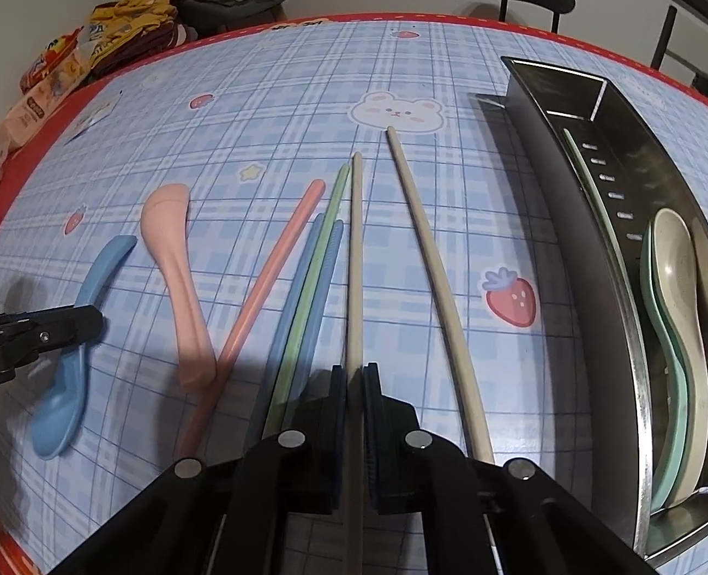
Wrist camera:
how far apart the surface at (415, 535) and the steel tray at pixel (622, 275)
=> Approximately 12.5 cm.
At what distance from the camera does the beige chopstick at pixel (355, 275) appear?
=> Approximately 15.4 cm.
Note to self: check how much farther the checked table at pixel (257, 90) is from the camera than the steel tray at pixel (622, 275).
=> Approximately 15.8 cm.
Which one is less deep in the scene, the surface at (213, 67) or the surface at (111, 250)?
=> The surface at (111, 250).
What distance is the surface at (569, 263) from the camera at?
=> Approximately 14.0 cm.
